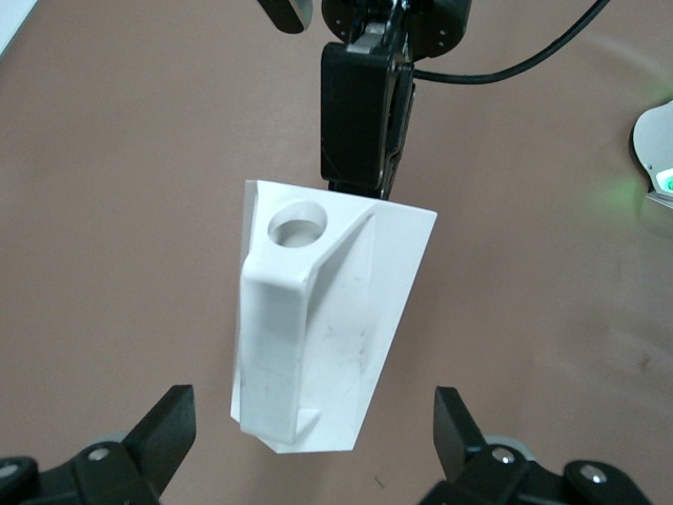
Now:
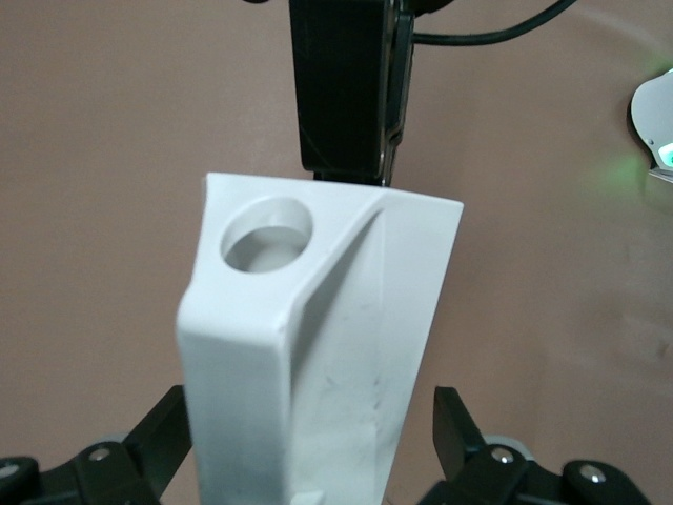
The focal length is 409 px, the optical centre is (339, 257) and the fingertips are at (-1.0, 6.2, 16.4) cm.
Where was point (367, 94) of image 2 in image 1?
[375, 128]
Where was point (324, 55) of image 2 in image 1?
[345, 96]
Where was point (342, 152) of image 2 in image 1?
[353, 170]
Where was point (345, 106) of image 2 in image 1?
[358, 136]
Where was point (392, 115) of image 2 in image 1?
[392, 141]
